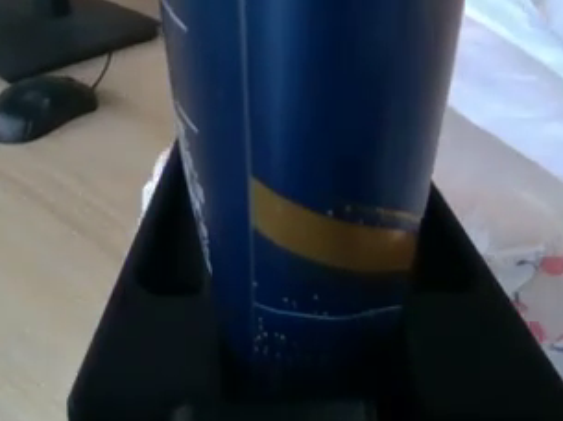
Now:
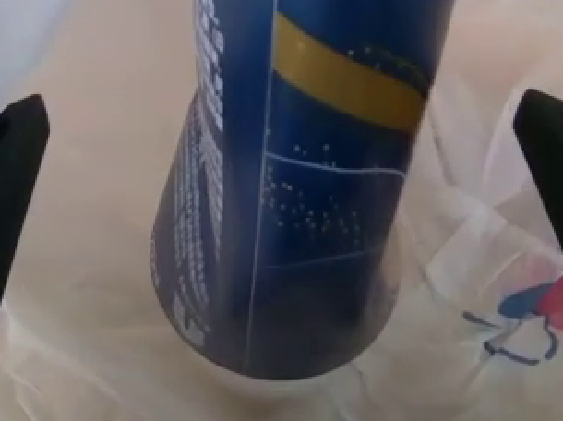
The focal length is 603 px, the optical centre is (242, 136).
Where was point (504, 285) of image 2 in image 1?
hidden
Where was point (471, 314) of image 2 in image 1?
hidden
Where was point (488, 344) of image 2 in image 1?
hidden
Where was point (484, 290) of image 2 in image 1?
hidden
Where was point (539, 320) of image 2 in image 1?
hidden
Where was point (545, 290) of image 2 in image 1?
hidden
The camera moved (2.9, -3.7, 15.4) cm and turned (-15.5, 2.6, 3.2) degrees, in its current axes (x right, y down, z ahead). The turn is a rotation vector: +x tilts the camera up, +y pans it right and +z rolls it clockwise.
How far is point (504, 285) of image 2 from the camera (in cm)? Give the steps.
Same point in image 1: hidden, so can't triangulate
Depth by eye ~ 15.1 cm
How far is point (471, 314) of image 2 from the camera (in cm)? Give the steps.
Same point in image 1: hidden, so can't triangulate
Depth by eye ~ 14.7 cm
